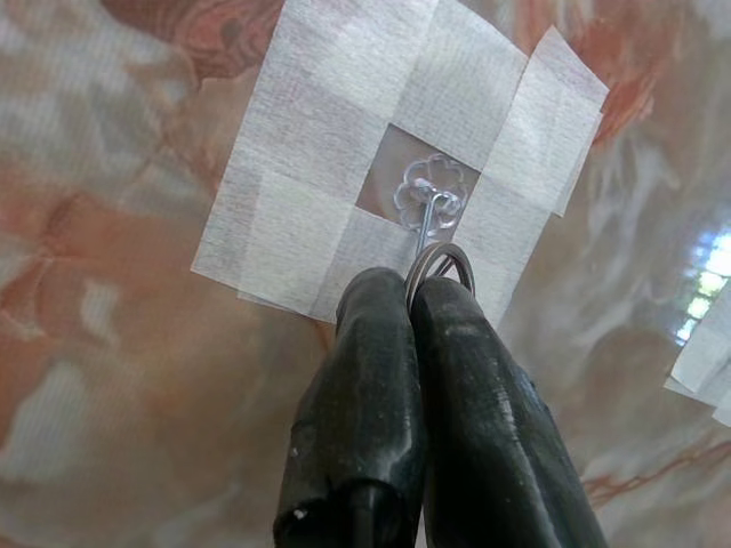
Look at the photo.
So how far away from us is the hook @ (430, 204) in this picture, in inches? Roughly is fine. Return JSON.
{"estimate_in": 5}
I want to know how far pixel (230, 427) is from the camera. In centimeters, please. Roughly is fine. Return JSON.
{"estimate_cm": 13}
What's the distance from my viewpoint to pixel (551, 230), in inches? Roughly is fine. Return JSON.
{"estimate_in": 6}
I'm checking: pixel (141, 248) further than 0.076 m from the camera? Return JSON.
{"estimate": true}
